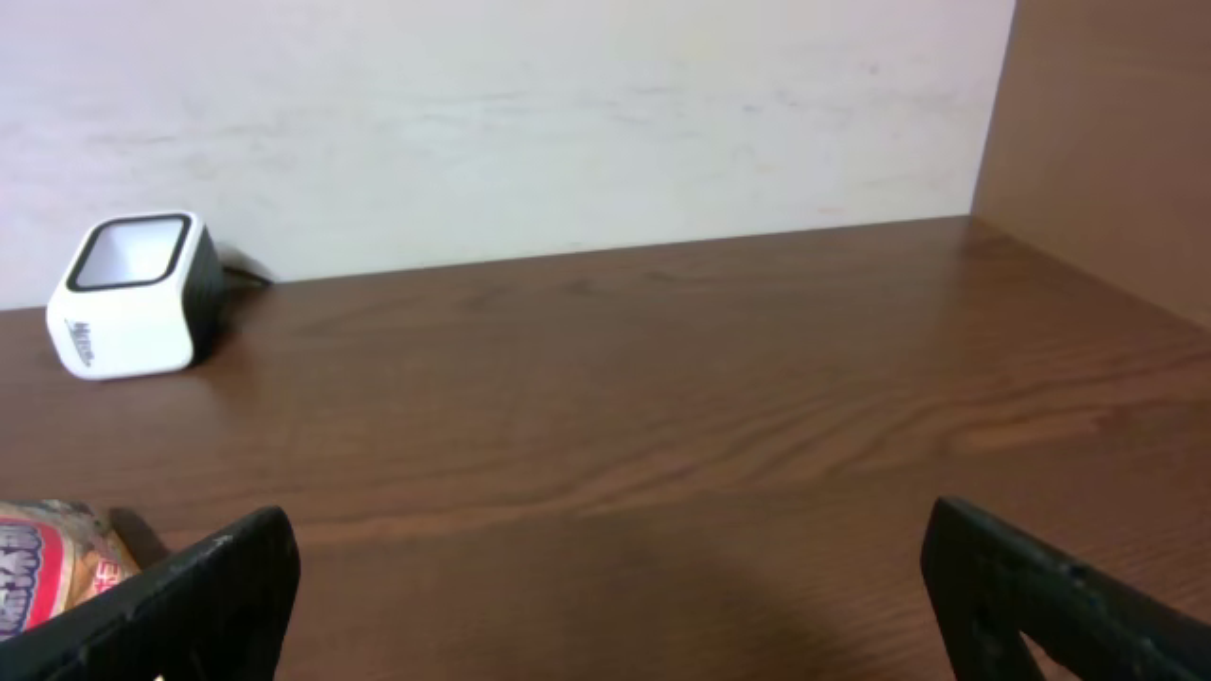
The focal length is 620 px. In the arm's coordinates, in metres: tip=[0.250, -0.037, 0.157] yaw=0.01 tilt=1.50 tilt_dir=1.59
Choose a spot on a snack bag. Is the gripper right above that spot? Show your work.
Snack bag: pixel (65, 557)
Where the gripper would land: below the image
Gap right in the image ≈ -0.224 m
Gap up in the image ≈ 0.104 m
Image right, in the arm's axes = (cos(yaw), sin(yaw)) = (cos(0.01), sin(0.01)) = (1.000, 0.010)
Image up, in the arm's axes = (-sin(yaw), cos(yaw)) = (-0.010, 1.000)
Move = gap right × image right + gap up × image up = -0.224 × (1.000, 0.010) + 0.104 × (-0.010, 1.000) = (-0.225, 0.102) m
New position = tip + move = (0.250, -0.037) + (-0.225, 0.102) = (0.025, 0.065) m
Distance to move = √((-0.225)² + 0.102²) = 0.247 m
Lined up (within 0.02 m)? 0.247 ≥ 0.02, so no
